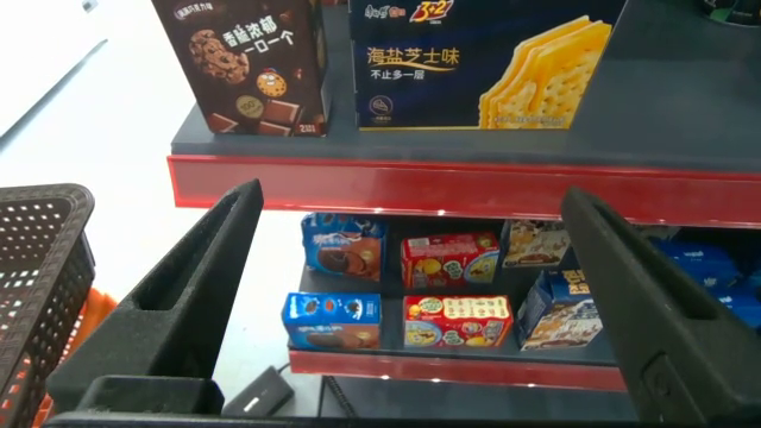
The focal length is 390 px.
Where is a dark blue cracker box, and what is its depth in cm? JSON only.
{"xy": [331, 320], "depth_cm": 53.3}
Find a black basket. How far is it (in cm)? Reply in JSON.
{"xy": [62, 272], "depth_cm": 30.6}
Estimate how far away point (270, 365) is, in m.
1.003
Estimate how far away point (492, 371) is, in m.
0.580
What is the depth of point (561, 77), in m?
0.257
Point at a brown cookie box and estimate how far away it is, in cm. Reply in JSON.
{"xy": [246, 42], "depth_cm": 23.6}
